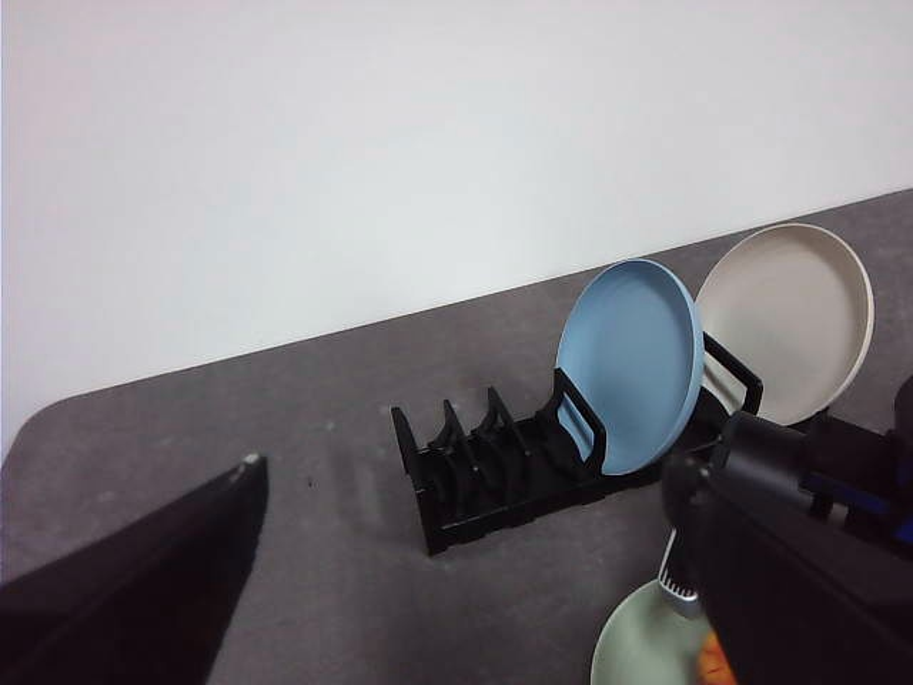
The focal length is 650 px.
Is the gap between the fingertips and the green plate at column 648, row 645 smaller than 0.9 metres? yep
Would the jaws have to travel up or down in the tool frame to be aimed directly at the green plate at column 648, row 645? down
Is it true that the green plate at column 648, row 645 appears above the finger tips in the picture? nope
